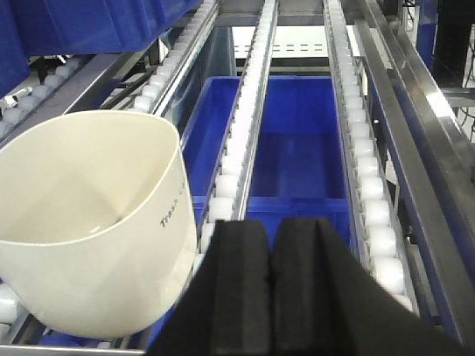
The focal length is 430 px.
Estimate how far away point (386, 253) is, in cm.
37.8
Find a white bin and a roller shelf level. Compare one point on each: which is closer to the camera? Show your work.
White bin: at (87, 215), depth ≈ 39.3 cm
Roller shelf level: at (358, 156), depth ≈ 46.6 cm
Compare the depths: 39.3 < 46.6
Answer: white bin
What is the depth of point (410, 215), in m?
0.409
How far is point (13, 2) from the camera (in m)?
0.650
